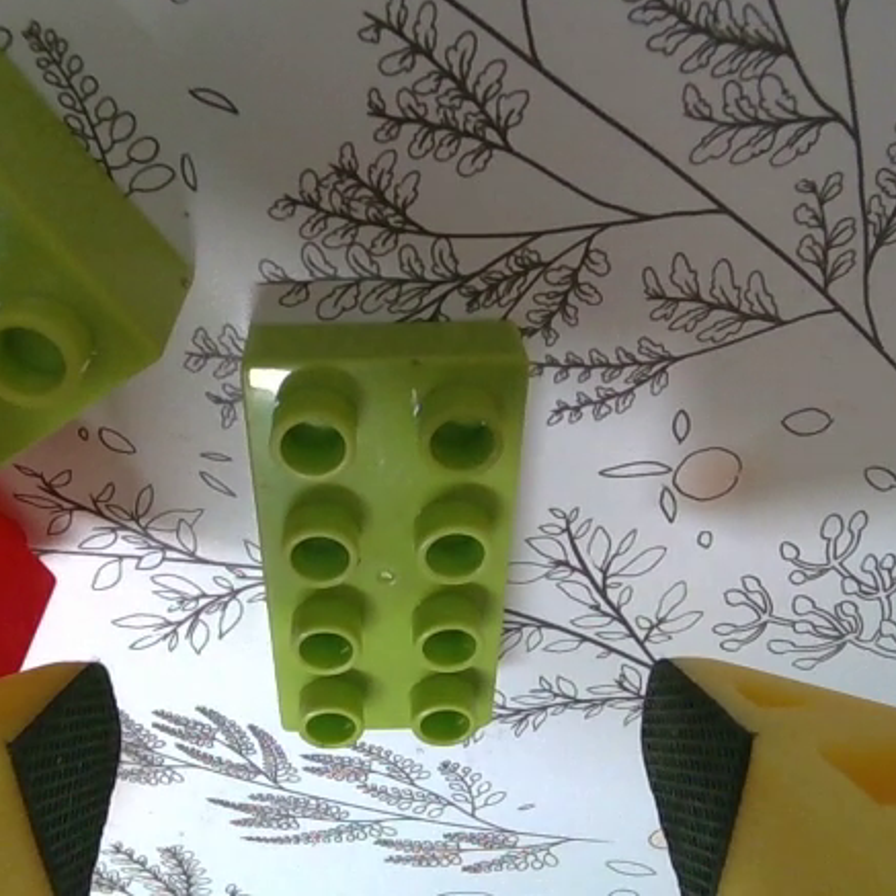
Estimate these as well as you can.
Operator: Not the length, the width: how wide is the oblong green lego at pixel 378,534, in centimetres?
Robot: 3.1 centimetres
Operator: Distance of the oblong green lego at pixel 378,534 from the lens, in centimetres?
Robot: 9.8 centimetres
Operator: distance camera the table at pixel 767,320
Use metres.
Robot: 0.094 metres
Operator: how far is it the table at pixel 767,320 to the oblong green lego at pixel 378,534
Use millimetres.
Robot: 53 millimetres
